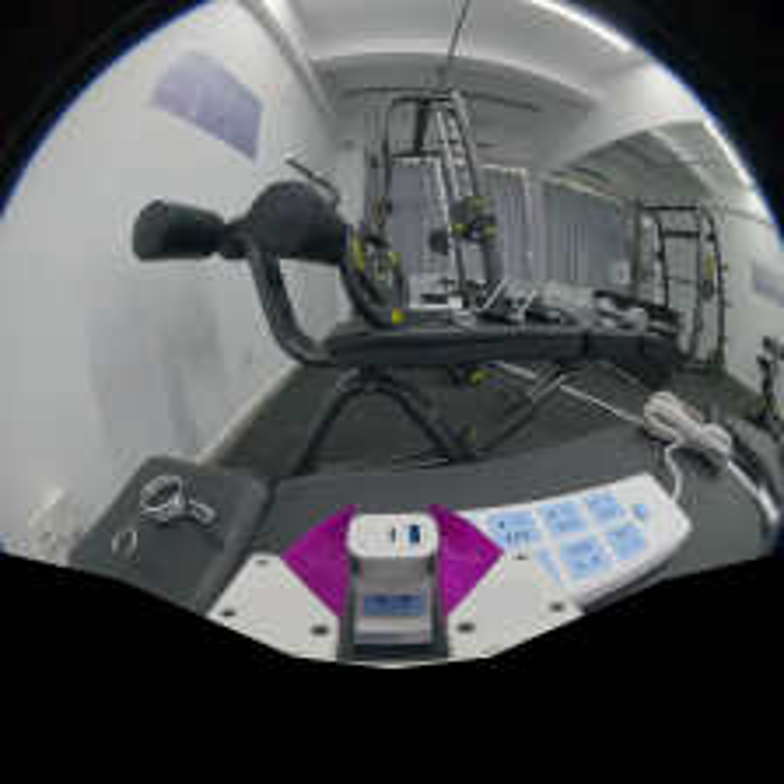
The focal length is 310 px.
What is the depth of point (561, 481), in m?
0.271
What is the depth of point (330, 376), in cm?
213.6
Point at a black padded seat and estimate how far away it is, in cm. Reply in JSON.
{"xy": [421, 341], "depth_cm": 64.9}
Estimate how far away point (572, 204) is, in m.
3.486
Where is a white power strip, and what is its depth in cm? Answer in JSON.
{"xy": [593, 544], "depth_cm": 16.5}
